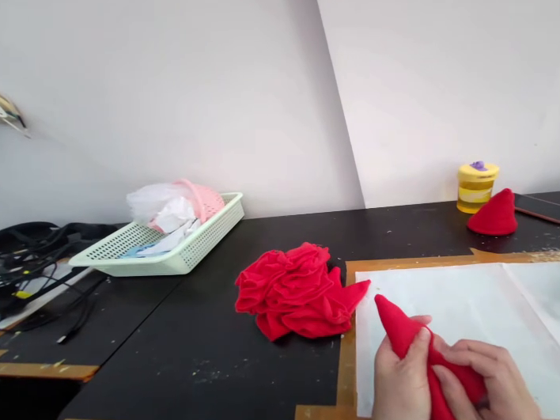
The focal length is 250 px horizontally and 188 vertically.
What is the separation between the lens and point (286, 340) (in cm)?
39.2

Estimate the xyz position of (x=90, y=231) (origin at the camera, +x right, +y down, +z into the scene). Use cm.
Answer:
(-54.3, 8.6, 89.1)

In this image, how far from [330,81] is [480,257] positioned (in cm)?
55.8

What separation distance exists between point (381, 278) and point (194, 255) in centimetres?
43.8

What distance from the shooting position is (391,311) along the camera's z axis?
25.3cm

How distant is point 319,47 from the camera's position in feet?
1.551

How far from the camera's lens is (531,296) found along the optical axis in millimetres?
297

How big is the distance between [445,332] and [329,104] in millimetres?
606

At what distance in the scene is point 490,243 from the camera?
1.377 feet

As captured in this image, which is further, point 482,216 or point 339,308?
point 482,216

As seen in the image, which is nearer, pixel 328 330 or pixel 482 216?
pixel 328 330

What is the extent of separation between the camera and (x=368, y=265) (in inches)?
18.56

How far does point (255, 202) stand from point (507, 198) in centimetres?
67.0

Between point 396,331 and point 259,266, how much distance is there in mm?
251

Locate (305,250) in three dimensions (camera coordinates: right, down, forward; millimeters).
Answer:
(42, 88, 406)

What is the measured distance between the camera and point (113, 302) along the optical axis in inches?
25.60

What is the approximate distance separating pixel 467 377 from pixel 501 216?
0.397 m

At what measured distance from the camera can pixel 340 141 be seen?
589mm

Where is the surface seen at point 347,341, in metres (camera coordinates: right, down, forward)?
(0.098, 0.255, 0.348)

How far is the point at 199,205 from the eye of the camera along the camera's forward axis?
69.5 cm
